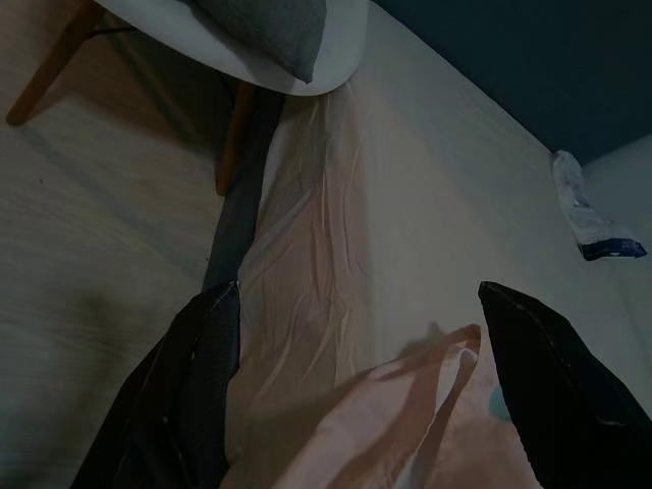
[request] Estimate how far pixel <339, 401> lies from pixel <304, 248> in the physical scene.
1) 20.7 cm
2) 9.7 cm
[reply] 1
[request] which of pixel <304, 248> and pixel <406, 124> does the camera see from farther away
1) pixel <406, 124>
2) pixel <304, 248>
[reply] 1
[request] which is nearer, pixel <268, 235> or pixel <479, 103>
1) pixel <268, 235>
2) pixel <479, 103>
[reply] 1
[request] Checking: how far is pixel <199, 115> from my camera right now?
1) 51.2 cm
2) 95.3 cm
3) 14.8 cm
4) 27.5 cm
[reply] 2
[request] From the camera's point of view, is pixel <398, 131> more than 100 cm away?
1) No
2) Yes
[reply] 1
[request] Compute the depth of pixel <339, 401> in camera coordinates.
1) 36.1 cm
2) 65.8 cm
3) 10.9 cm
4) 19.9 cm
[reply] 1
[request] Length of the straight line joining pixel <268, 235> and pixel <479, 103>?
1) 29.0 cm
2) 14.0 cm
3) 60.0 cm
[reply] 3
[request] How far would I have to move to get from pixel <199, 115> to pixel <406, 124> in a straight line?
1) 8.7 cm
2) 15.9 cm
3) 53.1 cm
4) 29.1 cm
[reply] 3
